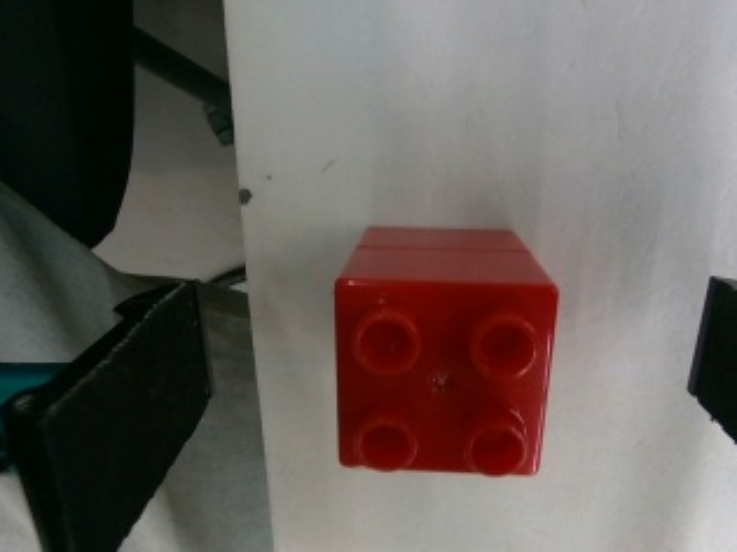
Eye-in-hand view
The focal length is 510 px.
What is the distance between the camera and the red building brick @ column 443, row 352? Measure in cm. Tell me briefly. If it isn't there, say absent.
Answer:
7.2cm.
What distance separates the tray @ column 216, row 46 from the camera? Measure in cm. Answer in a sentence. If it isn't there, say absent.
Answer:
absent
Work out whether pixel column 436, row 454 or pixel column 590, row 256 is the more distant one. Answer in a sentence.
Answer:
That's pixel column 590, row 256.
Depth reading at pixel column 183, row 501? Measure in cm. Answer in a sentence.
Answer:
Its depth is about 25.9cm.
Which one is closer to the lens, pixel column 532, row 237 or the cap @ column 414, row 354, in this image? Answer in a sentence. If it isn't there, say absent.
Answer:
absent
